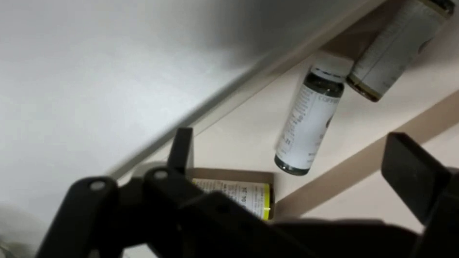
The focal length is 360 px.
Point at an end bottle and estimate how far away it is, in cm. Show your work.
Location: (402, 42)
Edge pixels: (393, 17), (426, 44)
Apparent size = √((426 - 393)² + (44 - 17)²) = 43 px
True size ≈ 2.3 cm
Distance from the camera = focal length · true size / apparent size = 360 · 2.3 / 43 = 19.3 cm
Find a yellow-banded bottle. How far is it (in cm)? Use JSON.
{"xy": [246, 197], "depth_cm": 24.0}
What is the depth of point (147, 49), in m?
0.235
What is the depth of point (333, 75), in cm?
21.1
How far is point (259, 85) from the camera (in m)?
0.234
